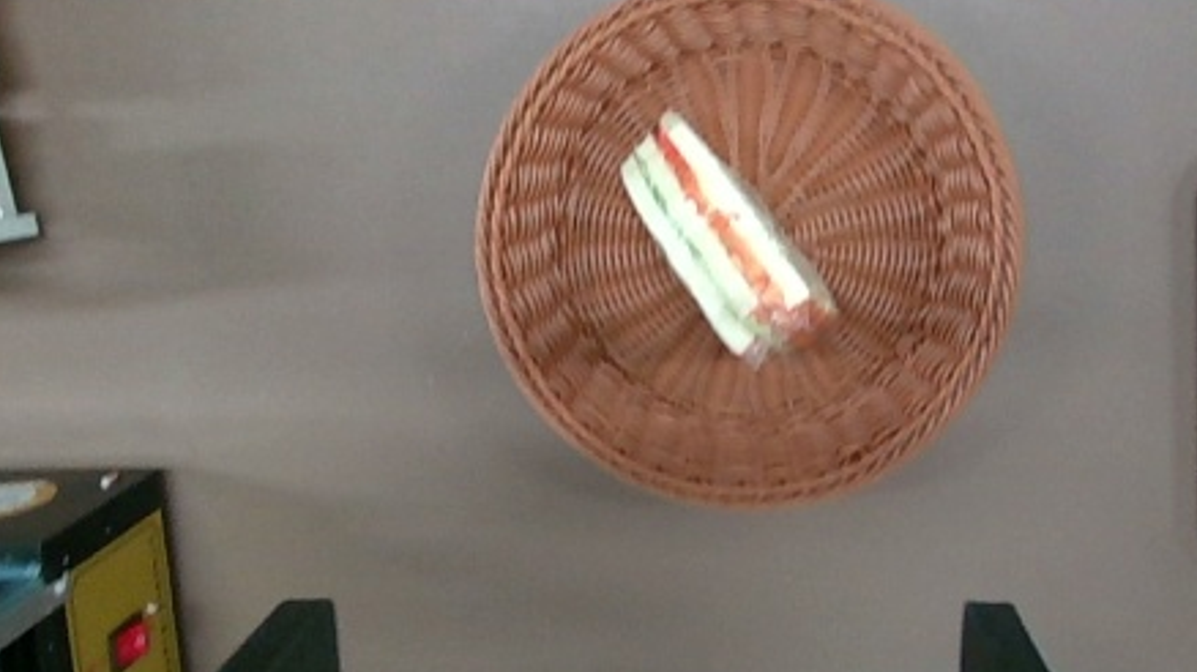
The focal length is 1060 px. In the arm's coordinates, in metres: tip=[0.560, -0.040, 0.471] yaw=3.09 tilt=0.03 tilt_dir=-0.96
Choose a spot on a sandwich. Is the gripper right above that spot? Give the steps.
Sandwich: at (725, 247)
Spot straight below the gripper: (722, 286)
Error right in the picture ≈ 0.002 m
Error up in the picture ≈ 0.018 m
Picture right, in the arm's axes = (cos(yaw), sin(yaw)) = (cos(3.09), sin(3.09)) = (-0.999, 0.052)
Picture up, in the arm's axes = (-sin(yaw), cos(yaw)) = (-0.052, -0.999)
Move = error right * picture right + error up * picture up = 0.002 * (-0.999, 0.052) + 0.018 * (-0.052, -0.999) = (-0.003, -0.018) m
Goal = tip + move = (0.560, -0.040) + (-0.003, -0.018) = (0.557, -0.058) m
Distance to move = sqrt((-0.003)^2 + (-0.018)^2) = 0.018 m
Lined up (within 0.02 m)? 0.018 < 0.02, so yes
